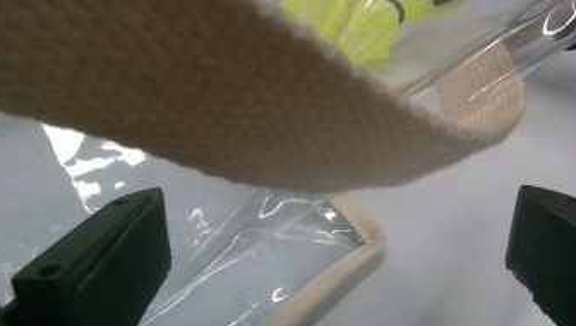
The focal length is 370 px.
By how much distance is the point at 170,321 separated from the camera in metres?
0.143

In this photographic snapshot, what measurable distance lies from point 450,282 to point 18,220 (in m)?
0.204

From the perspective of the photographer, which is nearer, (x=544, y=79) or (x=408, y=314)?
(x=408, y=314)

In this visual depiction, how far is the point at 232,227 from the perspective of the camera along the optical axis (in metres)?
0.179

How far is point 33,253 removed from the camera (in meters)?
0.161

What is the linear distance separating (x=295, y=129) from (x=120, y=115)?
0.021 metres

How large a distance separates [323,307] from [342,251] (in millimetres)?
29

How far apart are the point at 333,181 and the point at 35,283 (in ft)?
0.154

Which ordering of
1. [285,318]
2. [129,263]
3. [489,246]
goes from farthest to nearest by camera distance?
[489,246] → [285,318] → [129,263]

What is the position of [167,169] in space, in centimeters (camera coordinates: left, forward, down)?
(6.7, 20.8, 0.3)

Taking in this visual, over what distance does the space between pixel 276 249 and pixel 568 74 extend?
37.6cm

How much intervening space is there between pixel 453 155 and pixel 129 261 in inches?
2.43

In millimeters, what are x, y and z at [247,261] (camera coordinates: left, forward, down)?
(18, 167, 45)

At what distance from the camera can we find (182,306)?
5.85 inches

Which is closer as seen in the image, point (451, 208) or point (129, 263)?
point (129, 263)

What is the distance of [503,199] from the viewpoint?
221 millimetres

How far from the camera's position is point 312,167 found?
0.056 m

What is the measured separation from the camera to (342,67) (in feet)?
0.137

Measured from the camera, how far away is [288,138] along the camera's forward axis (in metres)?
0.050

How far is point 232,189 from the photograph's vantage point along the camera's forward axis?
19.9cm

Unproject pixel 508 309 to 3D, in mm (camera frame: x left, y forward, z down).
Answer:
(-102, 165, 68)

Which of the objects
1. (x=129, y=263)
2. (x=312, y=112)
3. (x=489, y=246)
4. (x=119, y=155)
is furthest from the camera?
(x=119, y=155)
